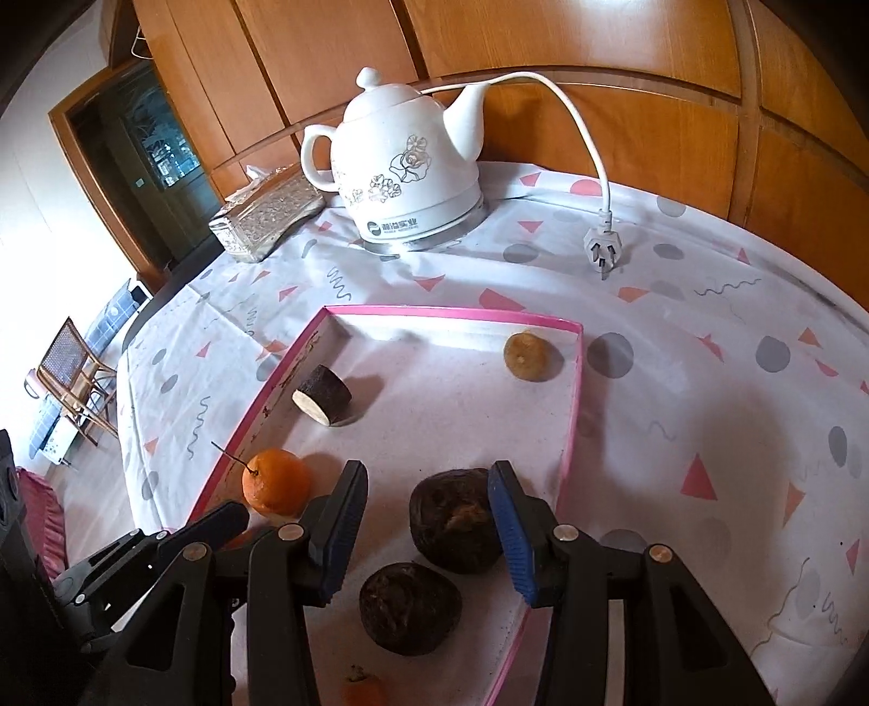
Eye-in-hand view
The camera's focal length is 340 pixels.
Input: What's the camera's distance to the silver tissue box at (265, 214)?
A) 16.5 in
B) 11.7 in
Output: A) 16.5 in
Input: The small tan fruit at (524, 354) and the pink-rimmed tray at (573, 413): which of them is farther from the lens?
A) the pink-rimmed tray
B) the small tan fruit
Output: B) the small tan fruit
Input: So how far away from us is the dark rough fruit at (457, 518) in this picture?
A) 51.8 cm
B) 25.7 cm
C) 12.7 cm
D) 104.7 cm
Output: C) 12.7 cm
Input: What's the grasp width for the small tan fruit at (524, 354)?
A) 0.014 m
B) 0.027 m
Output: B) 0.027 m
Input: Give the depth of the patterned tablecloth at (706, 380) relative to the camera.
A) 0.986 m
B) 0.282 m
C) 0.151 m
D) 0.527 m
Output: C) 0.151 m
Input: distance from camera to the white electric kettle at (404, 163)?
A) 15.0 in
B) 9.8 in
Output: B) 9.8 in
